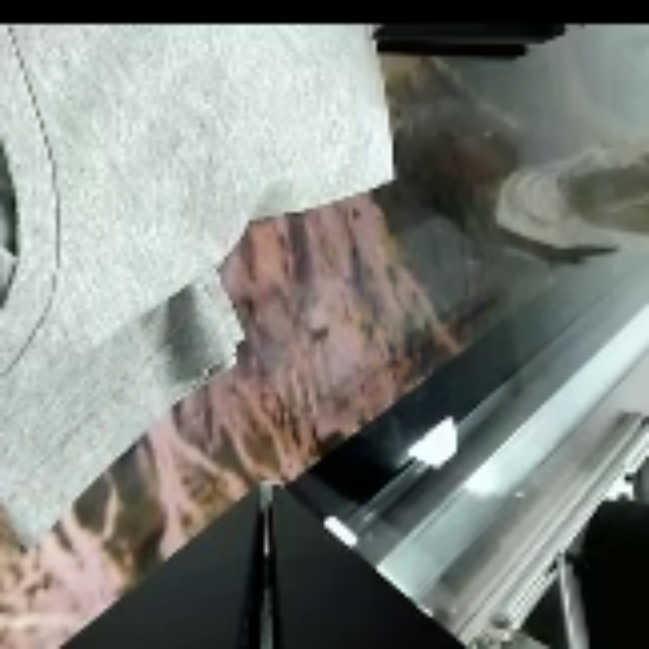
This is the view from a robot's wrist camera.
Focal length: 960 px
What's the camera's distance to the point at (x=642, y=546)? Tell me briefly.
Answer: In camera coordinates, the point at (x=642, y=546) has a depth of 70.3 cm.
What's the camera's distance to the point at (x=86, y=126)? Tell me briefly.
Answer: In camera coordinates, the point at (x=86, y=126) has a depth of 36.0 cm.
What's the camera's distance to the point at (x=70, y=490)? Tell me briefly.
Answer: In camera coordinates, the point at (x=70, y=490) has a depth of 37.7 cm.
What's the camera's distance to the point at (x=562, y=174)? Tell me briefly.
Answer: In camera coordinates, the point at (x=562, y=174) has a depth of 74.6 cm.
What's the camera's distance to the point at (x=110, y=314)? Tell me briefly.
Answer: In camera coordinates, the point at (x=110, y=314) has a depth of 37.2 cm.
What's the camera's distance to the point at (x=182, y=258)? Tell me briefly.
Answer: In camera coordinates, the point at (x=182, y=258) has a depth of 40.3 cm.
